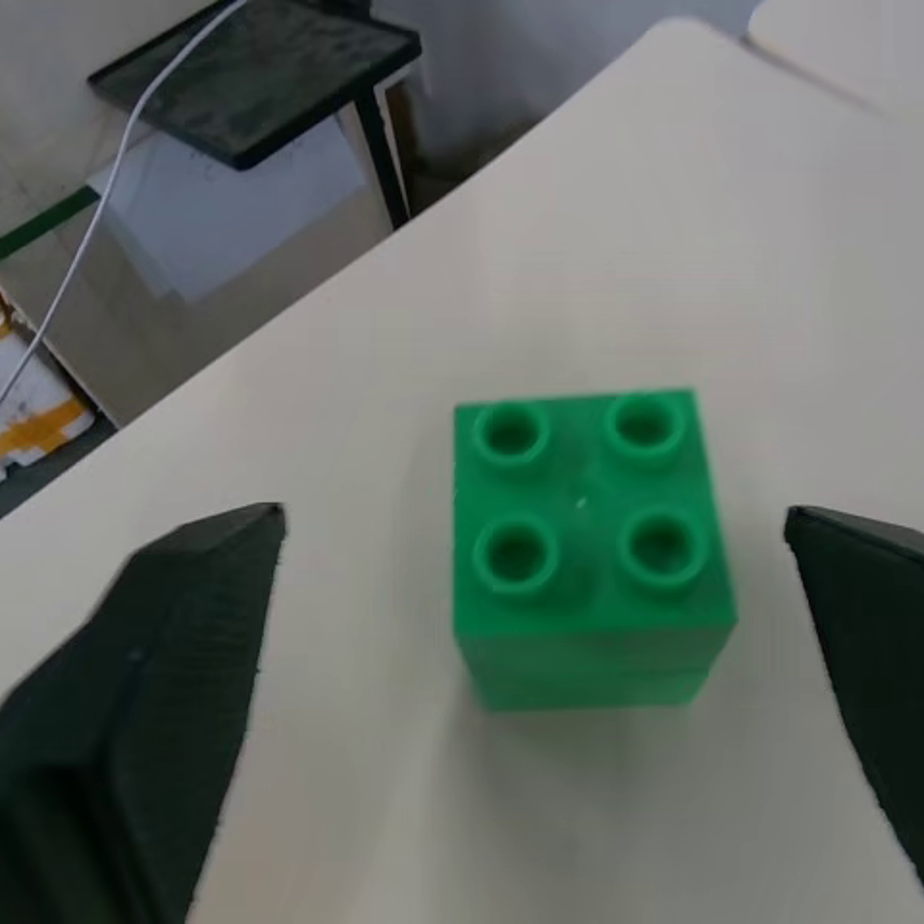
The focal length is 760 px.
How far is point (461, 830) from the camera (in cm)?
11.1
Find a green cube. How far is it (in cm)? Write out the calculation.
Pixel: (593, 547)
Opposite edges: (453, 560), (722, 544)
Span in pixels = sqrt((722 - 453)^2 + (560 - 544)^2) = 269 px
Physical span ≈ 3.3 cm
Distance = focal length * physical span / span in pixels = 760 * 3.3 / 269 = 9.3 cm
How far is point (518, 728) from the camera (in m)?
0.118
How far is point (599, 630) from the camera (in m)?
0.087
